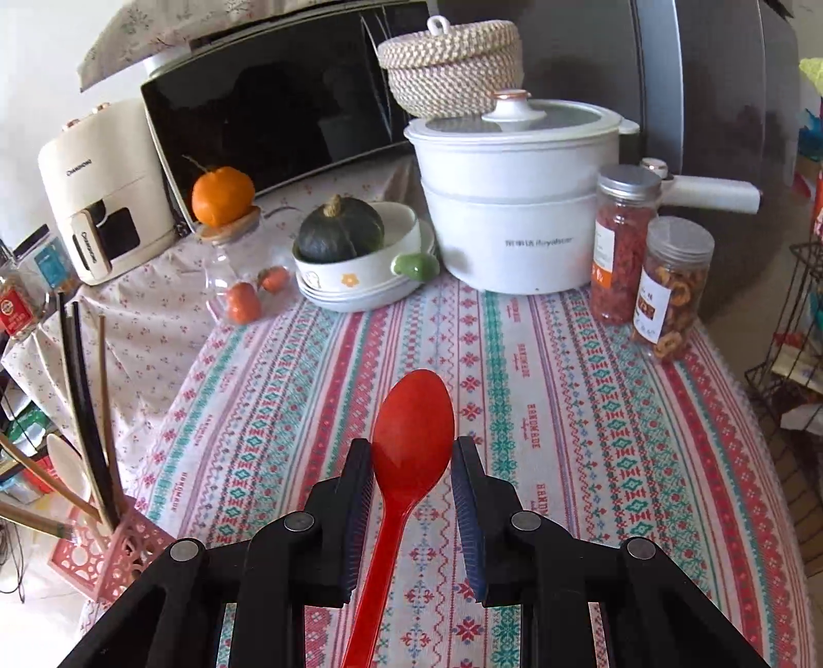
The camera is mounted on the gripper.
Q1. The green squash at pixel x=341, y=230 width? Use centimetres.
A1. About 9.9 centimetres

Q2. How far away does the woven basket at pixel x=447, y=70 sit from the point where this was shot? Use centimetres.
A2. About 31.8 centimetres

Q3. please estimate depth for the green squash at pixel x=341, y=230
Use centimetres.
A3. About 39.4 centimetres

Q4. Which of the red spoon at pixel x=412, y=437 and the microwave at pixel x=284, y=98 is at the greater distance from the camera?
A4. The microwave

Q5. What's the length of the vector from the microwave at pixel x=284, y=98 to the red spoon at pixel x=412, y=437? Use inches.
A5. About 21.6 inches

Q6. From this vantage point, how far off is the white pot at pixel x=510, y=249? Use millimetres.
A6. About 350 millimetres

